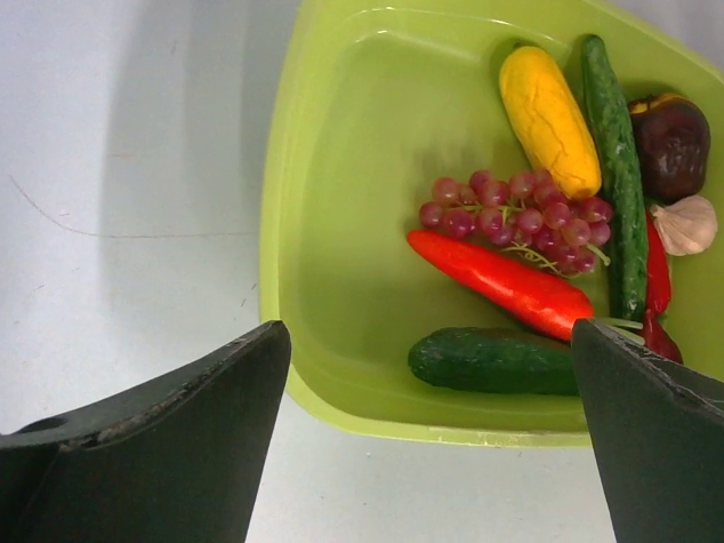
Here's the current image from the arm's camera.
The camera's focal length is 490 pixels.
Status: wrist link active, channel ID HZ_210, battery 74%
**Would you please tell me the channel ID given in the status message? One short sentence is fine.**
The channel ID is HZ_210.

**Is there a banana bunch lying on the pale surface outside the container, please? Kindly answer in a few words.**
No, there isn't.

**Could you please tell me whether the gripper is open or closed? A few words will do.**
It is open.

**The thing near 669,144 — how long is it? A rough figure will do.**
Around 8 cm long.

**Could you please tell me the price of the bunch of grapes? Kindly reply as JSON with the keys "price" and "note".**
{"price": null, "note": "The price can't be told from the photo."}

